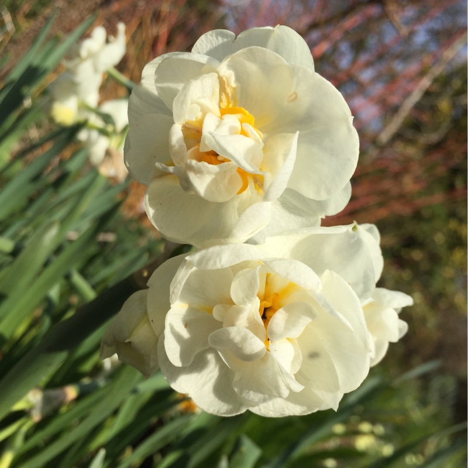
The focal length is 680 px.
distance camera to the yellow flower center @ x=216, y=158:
0.121 meters
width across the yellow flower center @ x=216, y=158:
0.017 meters
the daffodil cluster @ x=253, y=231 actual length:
0.072 meters
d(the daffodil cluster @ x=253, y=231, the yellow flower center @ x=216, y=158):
0.015 meters
